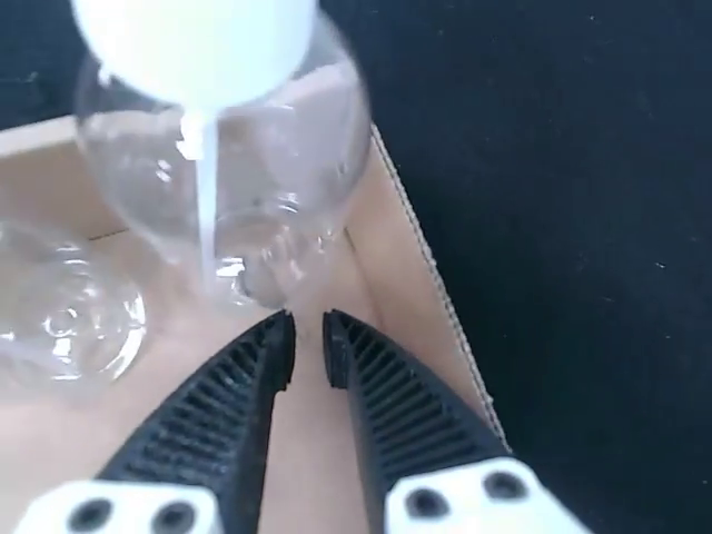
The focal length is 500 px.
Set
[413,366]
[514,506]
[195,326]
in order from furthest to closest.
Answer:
[195,326], [413,366], [514,506]

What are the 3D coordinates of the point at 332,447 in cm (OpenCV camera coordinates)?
(-0.5, 5.5, 15.2)

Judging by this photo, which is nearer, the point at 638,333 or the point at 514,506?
the point at 514,506

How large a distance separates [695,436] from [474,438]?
133 millimetres

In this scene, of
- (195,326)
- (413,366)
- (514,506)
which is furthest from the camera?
(195,326)

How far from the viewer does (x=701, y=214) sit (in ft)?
0.64

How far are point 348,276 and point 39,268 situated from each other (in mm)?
93

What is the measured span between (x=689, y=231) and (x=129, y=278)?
201 millimetres

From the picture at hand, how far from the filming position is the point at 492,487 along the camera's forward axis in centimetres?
8.0

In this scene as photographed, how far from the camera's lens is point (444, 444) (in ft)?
0.29

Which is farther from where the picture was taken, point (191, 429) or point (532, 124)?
point (532, 124)

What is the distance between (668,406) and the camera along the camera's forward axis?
0.18 m

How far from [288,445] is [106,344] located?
6.2 centimetres

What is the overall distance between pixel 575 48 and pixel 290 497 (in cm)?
19.9

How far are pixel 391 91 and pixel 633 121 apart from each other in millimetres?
97

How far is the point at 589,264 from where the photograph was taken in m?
0.19

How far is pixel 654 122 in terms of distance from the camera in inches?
7.94

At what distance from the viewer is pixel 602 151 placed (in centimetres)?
19.7

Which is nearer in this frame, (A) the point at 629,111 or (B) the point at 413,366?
(B) the point at 413,366

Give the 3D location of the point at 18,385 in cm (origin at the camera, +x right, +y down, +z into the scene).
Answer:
(-9.5, 3.5, 14.5)

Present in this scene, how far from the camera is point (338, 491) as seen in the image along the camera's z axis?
0.15 metres

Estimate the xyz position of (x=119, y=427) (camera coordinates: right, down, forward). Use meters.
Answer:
(-0.066, 0.047, 0.146)

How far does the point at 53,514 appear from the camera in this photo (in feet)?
0.24
